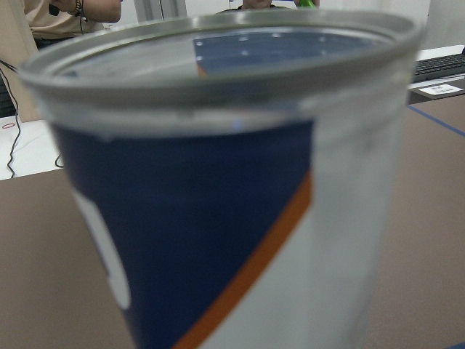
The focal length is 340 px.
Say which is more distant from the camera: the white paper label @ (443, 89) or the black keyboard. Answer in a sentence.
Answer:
It's the black keyboard.
